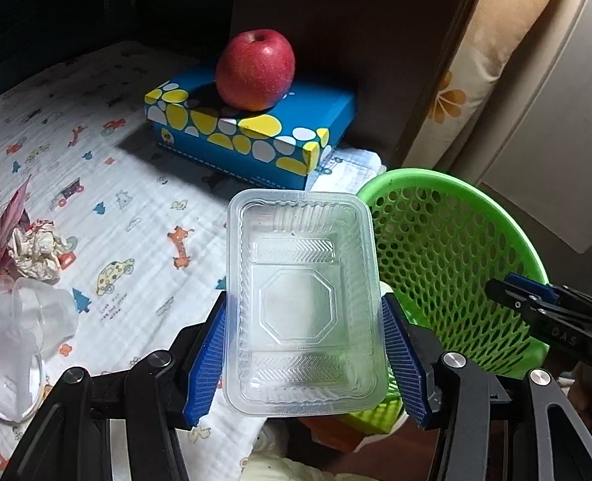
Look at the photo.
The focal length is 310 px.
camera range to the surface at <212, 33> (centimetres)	53.7
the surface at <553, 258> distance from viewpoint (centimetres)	58.7
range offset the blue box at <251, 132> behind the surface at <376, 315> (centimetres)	16.6
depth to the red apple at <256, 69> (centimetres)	25.7
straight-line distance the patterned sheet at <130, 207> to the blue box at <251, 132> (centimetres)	16.2
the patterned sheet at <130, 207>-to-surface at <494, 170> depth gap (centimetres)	23.9
